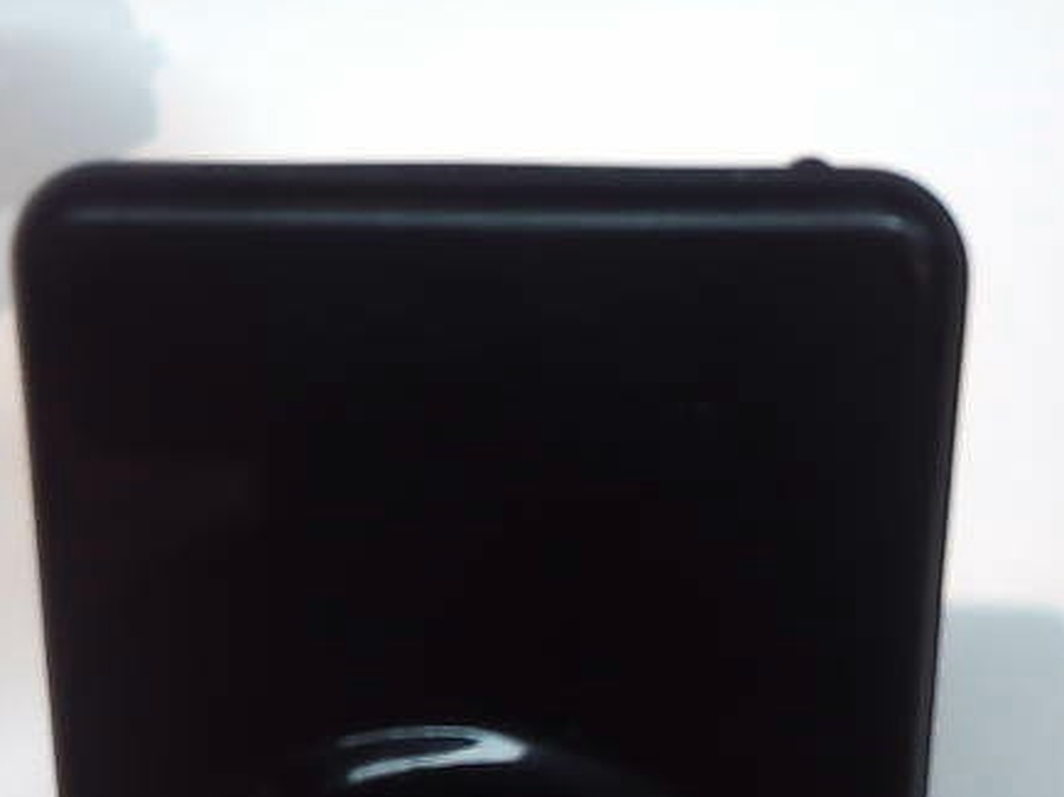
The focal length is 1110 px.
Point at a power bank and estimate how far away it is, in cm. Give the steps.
Location: (484, 589)
Endpoints: (47, 644), (937, 644)
Size in pixels = 937 - 47 = 890 px
True size ≈ 7.0 cm
Distance = focal length · true size / size in pixels = 1110 · 7.0 / 890 = 8.7 cm
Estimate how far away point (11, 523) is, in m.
0.21
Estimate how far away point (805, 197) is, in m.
0.08
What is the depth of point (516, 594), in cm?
8.6
